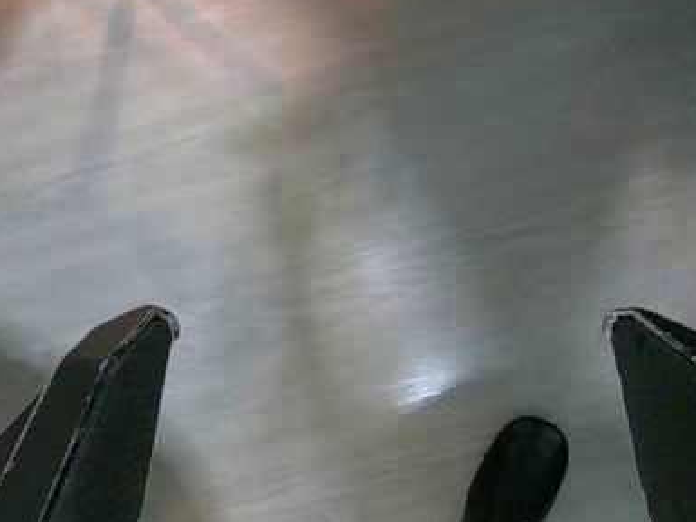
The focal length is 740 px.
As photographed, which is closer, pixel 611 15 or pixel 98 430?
pixel 98 430

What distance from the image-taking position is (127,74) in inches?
29.45

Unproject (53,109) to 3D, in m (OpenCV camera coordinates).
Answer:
(-0.306, -0.158, 0.758)

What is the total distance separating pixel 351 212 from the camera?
72.0cm

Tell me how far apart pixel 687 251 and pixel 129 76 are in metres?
0.578

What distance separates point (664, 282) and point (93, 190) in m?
0.569

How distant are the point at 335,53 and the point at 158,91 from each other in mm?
184

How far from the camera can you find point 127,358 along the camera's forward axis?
9.1 centimetres

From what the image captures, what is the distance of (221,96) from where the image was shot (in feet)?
2.415

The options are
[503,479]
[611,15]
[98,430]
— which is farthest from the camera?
[611,15]

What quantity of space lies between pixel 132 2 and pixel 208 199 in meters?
0.225

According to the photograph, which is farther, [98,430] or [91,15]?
[91,15]

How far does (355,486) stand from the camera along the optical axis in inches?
27.63

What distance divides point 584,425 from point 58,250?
21.38 inches

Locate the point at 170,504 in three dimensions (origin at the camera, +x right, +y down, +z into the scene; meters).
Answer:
(-0.170, 0.233, 0.711)

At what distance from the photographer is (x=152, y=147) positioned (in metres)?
0.739

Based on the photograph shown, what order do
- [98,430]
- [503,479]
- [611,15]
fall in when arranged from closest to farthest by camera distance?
[98,430] → [503,479] → [611,15]

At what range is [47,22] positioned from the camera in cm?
76.7

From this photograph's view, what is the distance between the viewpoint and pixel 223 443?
711 millimetres

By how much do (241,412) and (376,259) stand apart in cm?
19.7

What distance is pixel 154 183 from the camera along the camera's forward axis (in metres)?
0.736

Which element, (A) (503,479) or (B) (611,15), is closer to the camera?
(A) (503,479)

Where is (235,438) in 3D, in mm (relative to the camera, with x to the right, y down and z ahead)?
(-107, 169, 711)
